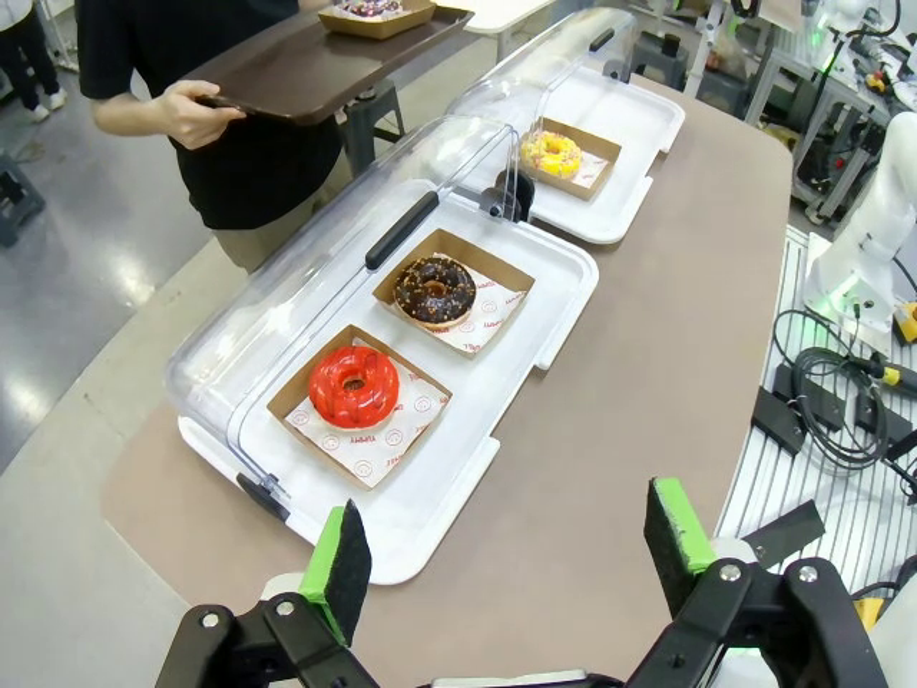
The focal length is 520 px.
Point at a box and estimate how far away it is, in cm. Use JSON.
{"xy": [606, 149], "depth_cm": 75.4}
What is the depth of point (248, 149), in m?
0.727
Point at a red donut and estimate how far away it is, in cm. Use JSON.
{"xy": [354, 383], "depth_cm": 51.7}
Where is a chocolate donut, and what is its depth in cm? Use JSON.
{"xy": [434, 290], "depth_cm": 58.4}
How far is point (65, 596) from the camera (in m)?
1.125
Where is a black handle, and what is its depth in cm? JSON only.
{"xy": [424, 207], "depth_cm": 41.6}
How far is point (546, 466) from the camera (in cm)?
51.4
